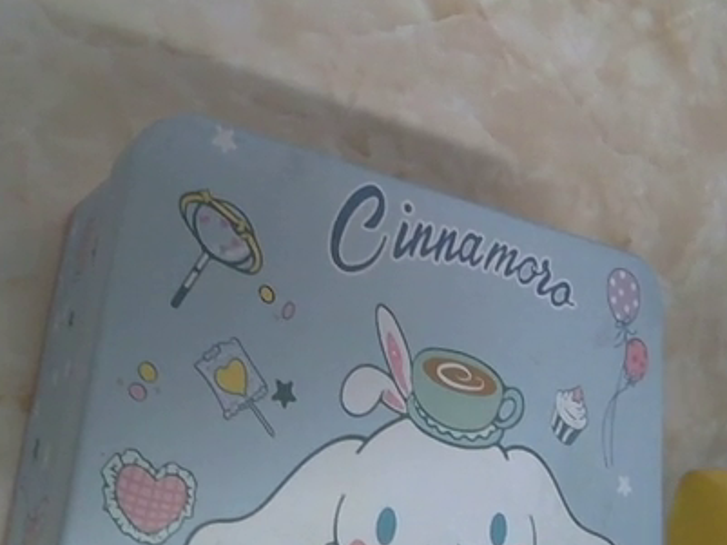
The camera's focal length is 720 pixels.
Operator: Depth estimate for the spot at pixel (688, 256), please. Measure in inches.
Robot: 14.9in
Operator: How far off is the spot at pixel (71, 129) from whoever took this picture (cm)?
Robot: 20.8cm
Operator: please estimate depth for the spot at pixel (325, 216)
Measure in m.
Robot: 0.165m
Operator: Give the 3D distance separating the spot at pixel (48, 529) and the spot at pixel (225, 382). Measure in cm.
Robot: 4.5cm
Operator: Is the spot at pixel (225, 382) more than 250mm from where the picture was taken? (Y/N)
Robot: N
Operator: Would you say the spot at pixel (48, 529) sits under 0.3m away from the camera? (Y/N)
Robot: Y
